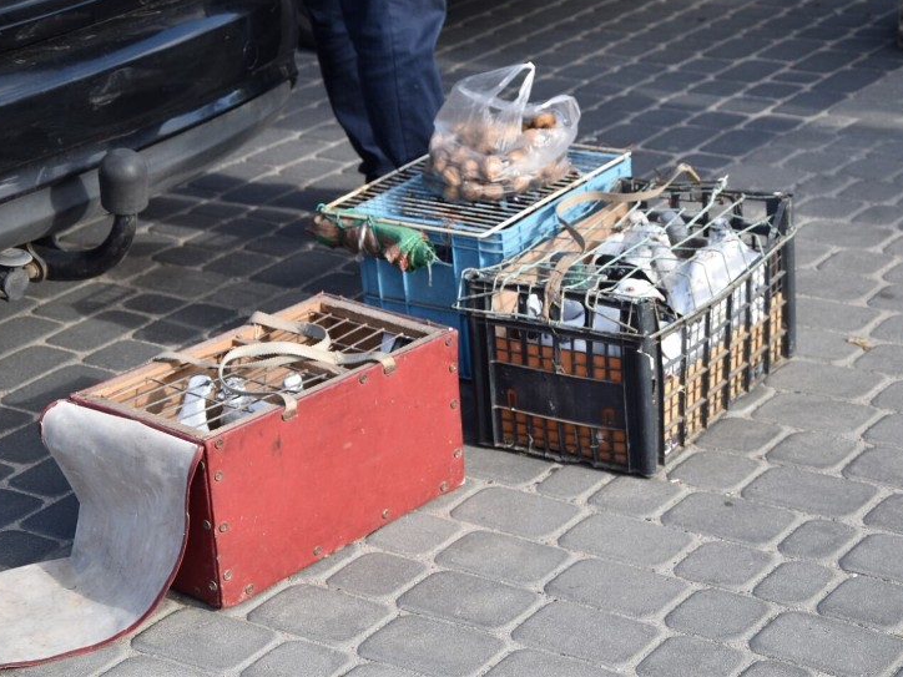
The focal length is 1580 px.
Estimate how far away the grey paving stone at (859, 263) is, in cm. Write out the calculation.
Opposite edges: (821, 262), (890, 262)
Physical size ≈ 22.2 cm
Size in pixels = 890 − 821 = 69 px
Distance = focal length × physical size ÷ size in pixels = 1580 × 22.2 ÷ 69 = 508.3 cm
